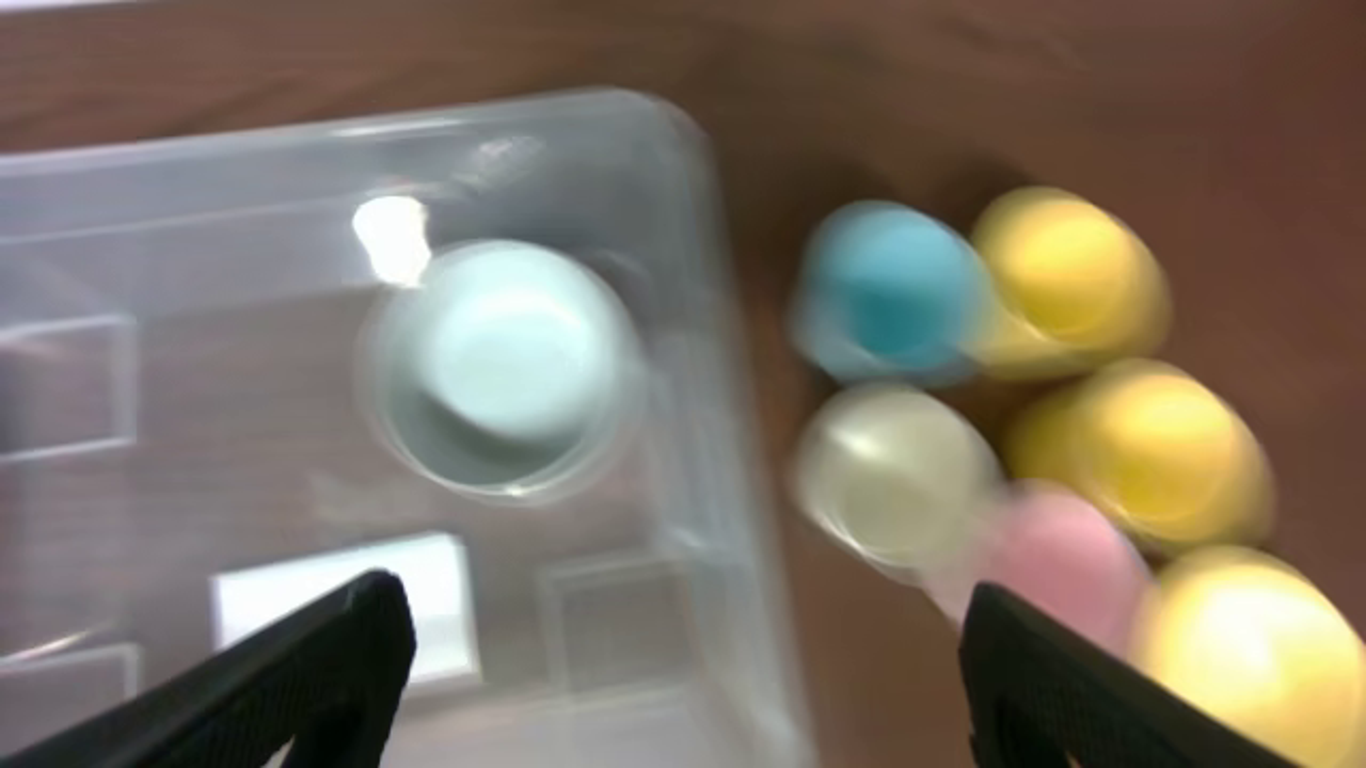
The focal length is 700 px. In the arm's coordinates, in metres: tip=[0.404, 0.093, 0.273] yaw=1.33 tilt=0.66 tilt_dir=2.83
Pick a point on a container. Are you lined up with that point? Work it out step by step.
Container: pixel (201, 470)
Spot straight below the gripper: (648, 569)
Error right in the image ~ -0.236 m
Error up in the image ~ 0.048 m
Image right, in the arm's axes = (cos(yaw), sin(yaw)) = (cos(1.33), sin(1.33)) = (0.238, 0.971)
Image up, in the arm's axes = (-sin(yaw), cos(yaw)) = (-0.971, 0.238)
Move = error right * image right + error up * image up = -0.236 * (0.238, 0.971) + 0.048 * (-0.971, 0.238) = (-0.103, -0.218) m
Goal = tip + move = (0.404, 0.093) + (-0.103, -0.218) = (0.301, -0.125) m
Distance to move = sqrt((-0.103)**2 + (-0.218)**2) = 0.241 m
Lined up (within 0.02 m)? 0.241 >= 0.02, so no
